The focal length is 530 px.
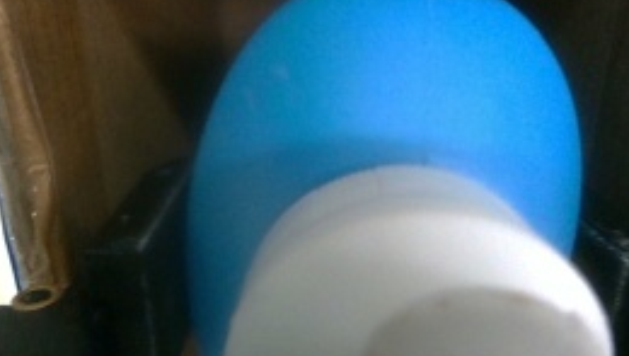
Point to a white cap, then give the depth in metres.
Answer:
[417, 332], 0.051 metres

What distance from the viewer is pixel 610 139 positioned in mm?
80

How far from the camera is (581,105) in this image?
93 mm

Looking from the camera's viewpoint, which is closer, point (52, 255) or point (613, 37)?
point (52, 255)

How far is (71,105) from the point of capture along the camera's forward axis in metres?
0.077

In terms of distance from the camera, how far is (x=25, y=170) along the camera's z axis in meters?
0.066

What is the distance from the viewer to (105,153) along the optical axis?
7.6cm

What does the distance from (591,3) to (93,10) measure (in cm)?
8.4

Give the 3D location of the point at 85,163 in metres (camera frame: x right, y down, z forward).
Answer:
(-0.031, -0.002, 0.070)

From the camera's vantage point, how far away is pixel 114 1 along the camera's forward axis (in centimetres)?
9.5

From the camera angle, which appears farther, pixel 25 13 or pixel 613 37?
pixel 613 37

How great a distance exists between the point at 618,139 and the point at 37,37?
0.084 metres

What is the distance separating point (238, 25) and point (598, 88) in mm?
163

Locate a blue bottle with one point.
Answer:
(393, 90)

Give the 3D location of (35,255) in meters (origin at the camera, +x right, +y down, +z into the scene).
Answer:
(-0.033, 0.009, 0.061)

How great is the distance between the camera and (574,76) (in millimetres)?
105

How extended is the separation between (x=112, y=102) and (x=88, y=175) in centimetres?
1.5

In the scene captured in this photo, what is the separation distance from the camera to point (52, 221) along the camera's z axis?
0.067m
